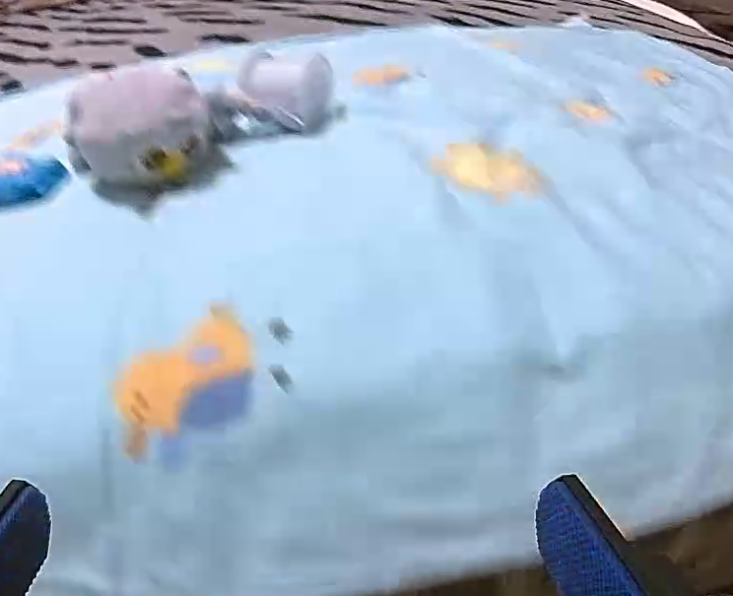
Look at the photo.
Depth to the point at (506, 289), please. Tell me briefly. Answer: The distance between the lens and the point at (506, 289) is 224mm.
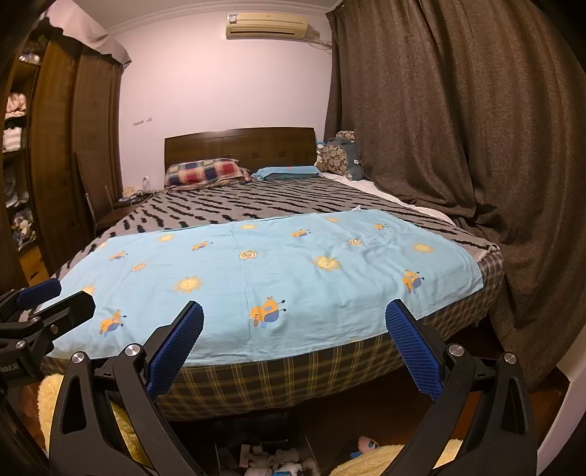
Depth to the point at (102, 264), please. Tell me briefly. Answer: The distance between the lens and the point at (102, 264) is 480mm.
